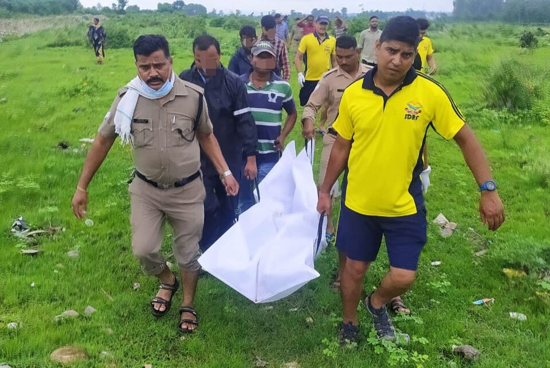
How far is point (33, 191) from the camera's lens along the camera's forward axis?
561cm

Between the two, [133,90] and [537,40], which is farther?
[537,40]

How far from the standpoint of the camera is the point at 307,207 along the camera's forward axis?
11.2ft

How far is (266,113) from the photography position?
4.36 meters

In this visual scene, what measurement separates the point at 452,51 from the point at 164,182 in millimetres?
19745

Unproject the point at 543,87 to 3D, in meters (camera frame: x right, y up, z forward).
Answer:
(5.71, 2.05, 9.80)

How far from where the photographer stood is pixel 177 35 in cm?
3278

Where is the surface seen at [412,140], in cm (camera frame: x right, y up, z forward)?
(78, 25, 262)

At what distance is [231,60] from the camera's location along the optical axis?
5.99 metres

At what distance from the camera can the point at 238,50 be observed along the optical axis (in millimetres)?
5977

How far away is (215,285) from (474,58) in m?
16.4

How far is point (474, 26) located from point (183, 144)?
31263mm

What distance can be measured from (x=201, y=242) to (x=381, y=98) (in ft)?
7.58

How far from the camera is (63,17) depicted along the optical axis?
49.9 m

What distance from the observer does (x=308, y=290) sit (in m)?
3.89

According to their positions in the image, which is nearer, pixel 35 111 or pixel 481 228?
pixel 481 228

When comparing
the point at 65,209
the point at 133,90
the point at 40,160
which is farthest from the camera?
the point at 40,160

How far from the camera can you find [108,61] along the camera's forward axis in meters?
18.0

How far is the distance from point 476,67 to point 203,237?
43.5 feet

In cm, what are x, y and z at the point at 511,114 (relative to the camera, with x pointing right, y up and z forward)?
(471, 138, 917)

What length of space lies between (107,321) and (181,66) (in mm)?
13928

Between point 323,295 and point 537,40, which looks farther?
point 537,40

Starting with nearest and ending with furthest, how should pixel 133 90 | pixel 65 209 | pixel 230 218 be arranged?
pixel 133 90, pixel 230 218, pixel 65 209
